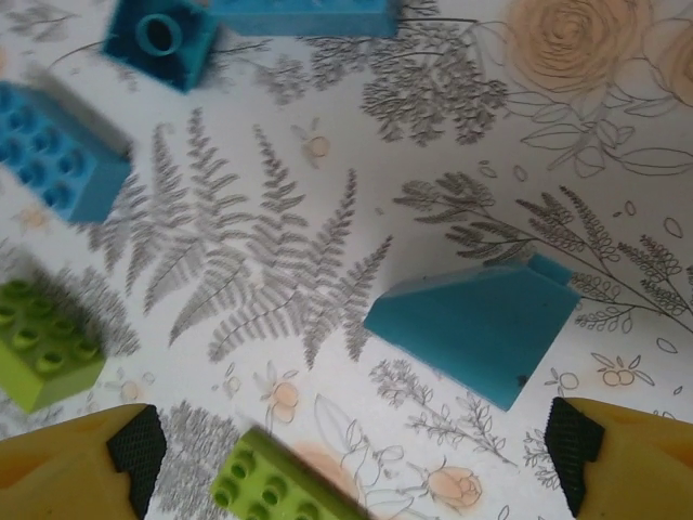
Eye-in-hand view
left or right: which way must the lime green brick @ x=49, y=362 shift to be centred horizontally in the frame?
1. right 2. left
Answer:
1. right
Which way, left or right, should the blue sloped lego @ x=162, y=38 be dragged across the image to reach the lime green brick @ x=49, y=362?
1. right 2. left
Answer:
2. left
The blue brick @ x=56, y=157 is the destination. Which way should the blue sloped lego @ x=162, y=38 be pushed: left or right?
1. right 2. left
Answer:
2. left
